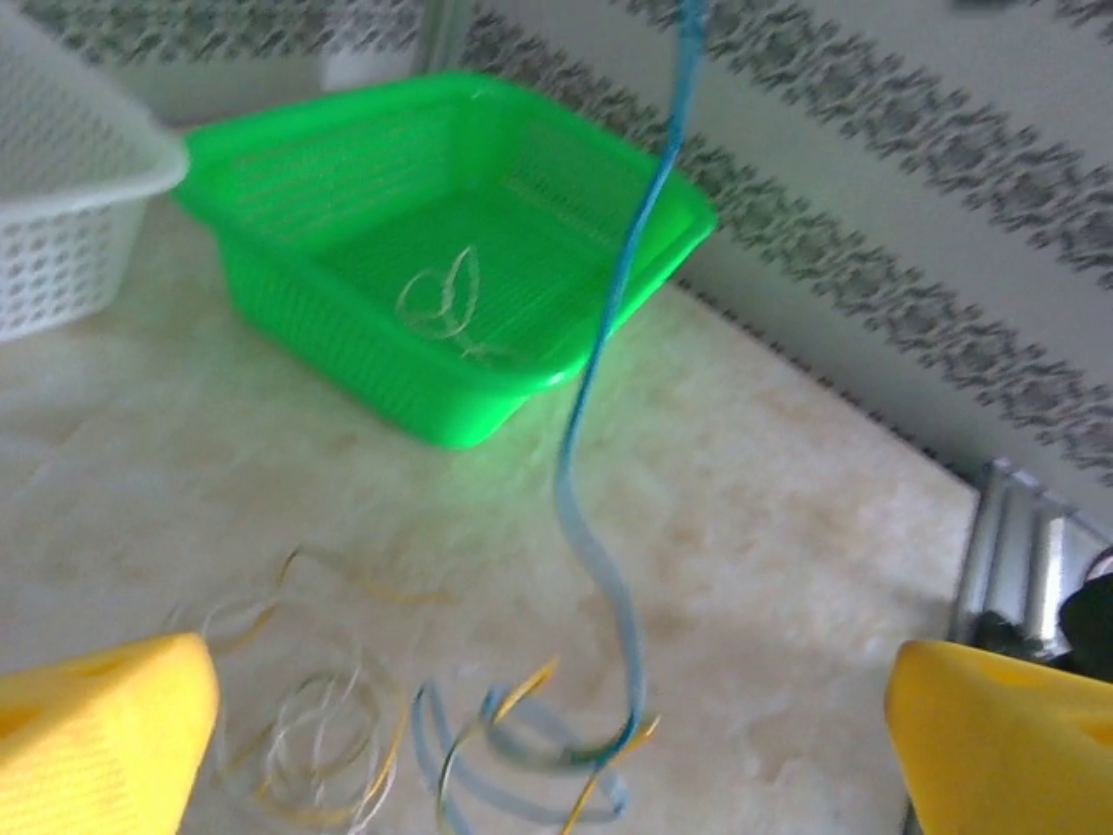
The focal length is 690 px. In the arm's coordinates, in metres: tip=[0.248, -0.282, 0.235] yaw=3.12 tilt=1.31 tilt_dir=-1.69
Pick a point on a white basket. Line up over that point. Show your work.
White basket: pixel (87, 155)
Where the gripper would land: below the image
Gap right in the image ≈ -0.227 m
Gap up in the image ≈ 0.336 m
Image right, in the arm's axes = (cos(yaw), sin(yaw)) = (cos(3.12), sin(3.12)) = (-1.000, 0.022)
Image up, in the arm's axes = (-sin(yaw), cos(yaw)) = (-0.022, -1.000)
Move = gap right × image right + gap up × image up = -0.227 × (-1.000, 0.022) + 0.336 × (-0.022, -1.000) = (0.220, -0.341) m
New position = tip + move = (0.248, -0.282) + (0.220, -0.341) = (0.468, -0.623) m
Length of the move = √(0.220² + (-0.341)²) = 0.406 m
Lined up already (within 0.02 m)? 0.406 ≥ 0.02, so no
